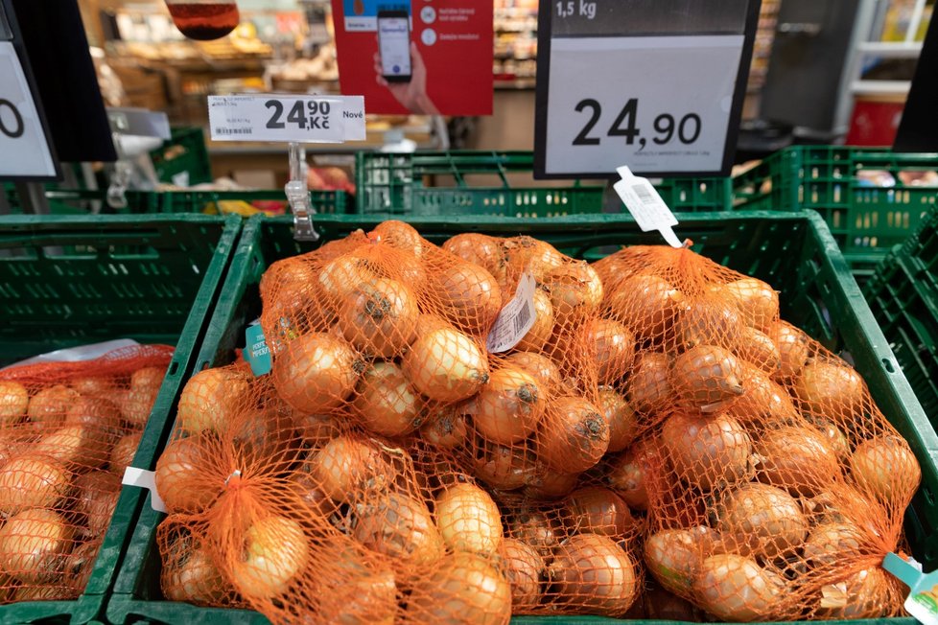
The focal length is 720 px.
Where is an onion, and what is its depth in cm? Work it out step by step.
Position in the image: (595, 574)
Edges: (555, 550), (635, 598)
Span in the image = √((635 − 555)² + (598 − 550)²) = 93 px
Real span ≈ 5.6 cm
Depth = focal length × real span ÷ span in the image = 720 × 5.6 ÷ 93 = 43.4 cm
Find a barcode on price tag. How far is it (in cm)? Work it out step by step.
Position in the image: (514, 317)
Edges: (496, 353), (533, 277)
Span in the image = √((533 − 496)² + (353 − 277)²) = 85 px
Real span ≈ 5.6 cm
Depth = focal length × real span ÷ span in the image = 720 × 5.6 ÷ 85 = 47.4 cm
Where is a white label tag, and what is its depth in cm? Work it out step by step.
Position in the image: (287, 119)
Edges: (208, 117), (363, 119)
Span in the image = √((363 − 208)² + (119 − 117)²) = 155 px
Real span ≈ 12.1 cm
Depth = focal length × real span ÷ span in the image = 720 × 12.1 ÷ 155 = 56.2 cm
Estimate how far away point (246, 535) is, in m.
0.403
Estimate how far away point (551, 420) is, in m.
0.461
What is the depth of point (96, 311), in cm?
68.2
